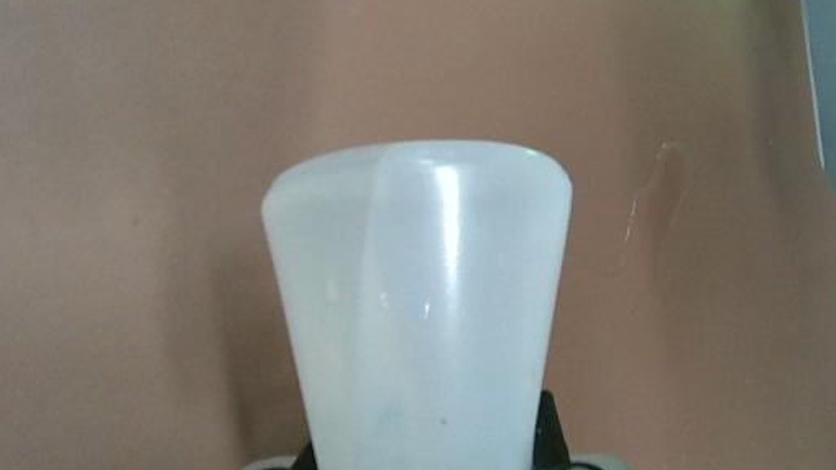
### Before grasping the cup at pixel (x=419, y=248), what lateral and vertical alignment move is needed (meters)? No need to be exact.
Left by 0.00 metres; up by 0.05 metres

